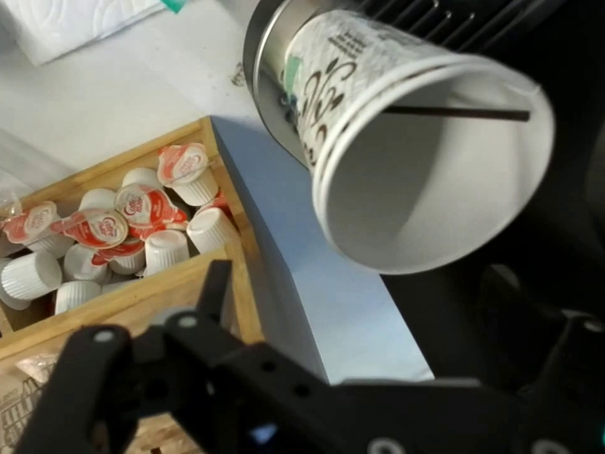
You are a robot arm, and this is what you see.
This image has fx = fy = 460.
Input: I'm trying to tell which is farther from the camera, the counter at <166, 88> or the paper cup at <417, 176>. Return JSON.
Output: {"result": "counter"}
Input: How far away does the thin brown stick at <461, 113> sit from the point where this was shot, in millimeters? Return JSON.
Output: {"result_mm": 183}
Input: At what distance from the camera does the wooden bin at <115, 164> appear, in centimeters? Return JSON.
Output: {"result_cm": 29.9}
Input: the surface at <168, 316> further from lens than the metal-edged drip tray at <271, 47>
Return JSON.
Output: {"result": false}
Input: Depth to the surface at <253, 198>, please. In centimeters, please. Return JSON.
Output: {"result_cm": 35.4}
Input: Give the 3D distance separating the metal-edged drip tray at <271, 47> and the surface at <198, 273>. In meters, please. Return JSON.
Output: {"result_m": 0.128}
